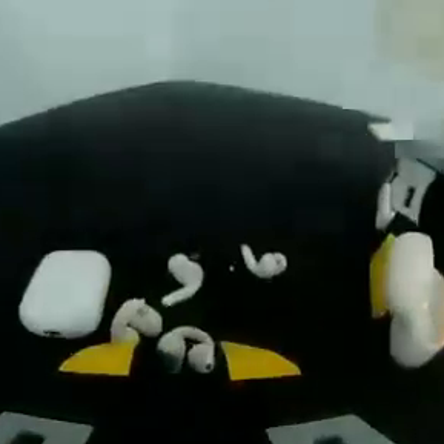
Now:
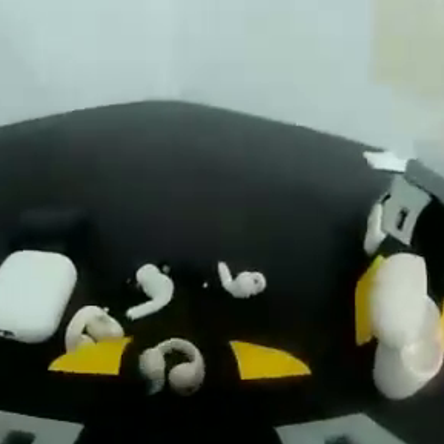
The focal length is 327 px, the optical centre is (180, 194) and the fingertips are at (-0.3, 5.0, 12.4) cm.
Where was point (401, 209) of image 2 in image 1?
[409, 186]
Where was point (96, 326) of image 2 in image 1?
[136, 318]
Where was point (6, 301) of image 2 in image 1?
[48, 301]
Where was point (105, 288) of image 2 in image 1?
[136, 279]
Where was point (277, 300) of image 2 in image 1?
[298, 278]
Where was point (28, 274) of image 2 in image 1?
[65, 272]
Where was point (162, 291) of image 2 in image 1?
[192, 277]
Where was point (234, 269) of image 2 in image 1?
[257, 251]
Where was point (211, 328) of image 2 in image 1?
[236, 310]
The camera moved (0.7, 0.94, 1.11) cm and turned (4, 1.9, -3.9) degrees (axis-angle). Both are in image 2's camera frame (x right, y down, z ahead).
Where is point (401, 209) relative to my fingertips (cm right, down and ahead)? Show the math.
In image 1: (409, 186)
Lens distortion: too large to triangulate
Depth by eye ≈ 17.7 cm
Right of the camera ≈ 14.4 cm
Down from the camera ≈ 1.0 cm
Offset = (right, down, depth) - fingertips = (14.4, 1.0, 17.7) - (-0.3, 5.0, 12.4) = (14.7, -4.0, 5.3) cm
If I closed now, would that point be between the fingertips? no
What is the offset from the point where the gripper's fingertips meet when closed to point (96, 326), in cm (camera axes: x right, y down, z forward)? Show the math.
In image 1: (136, 318)
Lens distortion: too large to triangulate
Depth by eye ≈ 13.0 cm
Right of the camera ≈ -3.7 cm
Down from the camera ≈ 5.7 cm
Offset = (right, down, depth) - fingertips = (-3.7, 5.7, 13.0) - (-0.3, 5.0, 12.4) = (-3.4, 0.7, 0.6) cm
If I closed now, would that point be between the fingertips? maybe
